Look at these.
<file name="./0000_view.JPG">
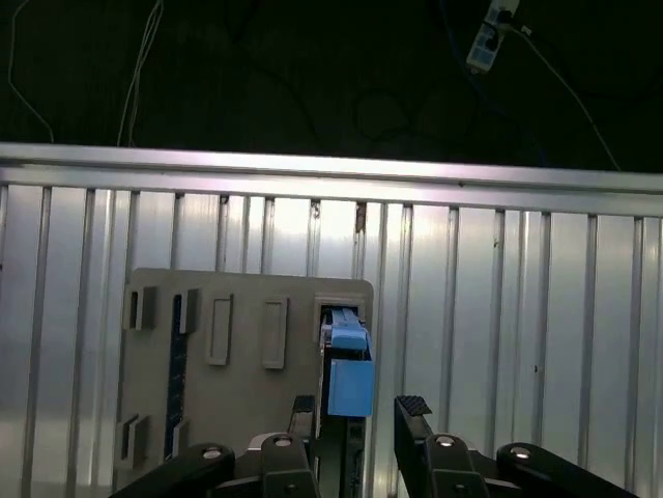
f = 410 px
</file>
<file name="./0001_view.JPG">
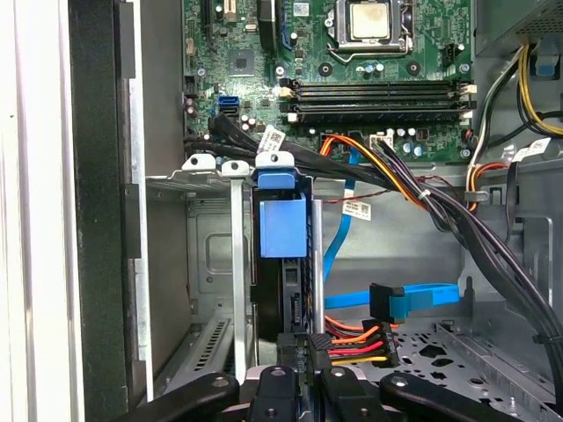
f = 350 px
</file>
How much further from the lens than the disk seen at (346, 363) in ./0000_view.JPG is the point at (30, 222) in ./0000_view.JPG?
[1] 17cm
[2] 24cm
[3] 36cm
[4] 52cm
[1] 17cm
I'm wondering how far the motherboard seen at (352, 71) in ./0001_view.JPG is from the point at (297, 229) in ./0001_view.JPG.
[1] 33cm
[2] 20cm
[2] 20cm
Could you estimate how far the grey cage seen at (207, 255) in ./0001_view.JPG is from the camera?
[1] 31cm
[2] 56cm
[1] 31cm
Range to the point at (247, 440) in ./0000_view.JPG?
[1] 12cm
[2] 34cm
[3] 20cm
[2] 34cm
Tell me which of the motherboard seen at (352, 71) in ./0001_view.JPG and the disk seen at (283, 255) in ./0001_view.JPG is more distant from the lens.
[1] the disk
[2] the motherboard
[2] the motherboard
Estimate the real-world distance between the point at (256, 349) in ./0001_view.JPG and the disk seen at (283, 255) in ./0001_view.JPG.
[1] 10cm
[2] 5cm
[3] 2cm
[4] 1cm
[2] 5cm
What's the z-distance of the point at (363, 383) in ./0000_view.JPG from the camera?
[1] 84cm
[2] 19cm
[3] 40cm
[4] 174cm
[2] 19cm
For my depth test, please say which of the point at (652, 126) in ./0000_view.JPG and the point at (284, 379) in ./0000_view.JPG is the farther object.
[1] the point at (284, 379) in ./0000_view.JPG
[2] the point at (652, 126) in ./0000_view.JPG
[2] the point at (652, 126) in ./0000_view.JPG
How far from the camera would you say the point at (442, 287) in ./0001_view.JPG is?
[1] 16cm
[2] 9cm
[1] 16cm
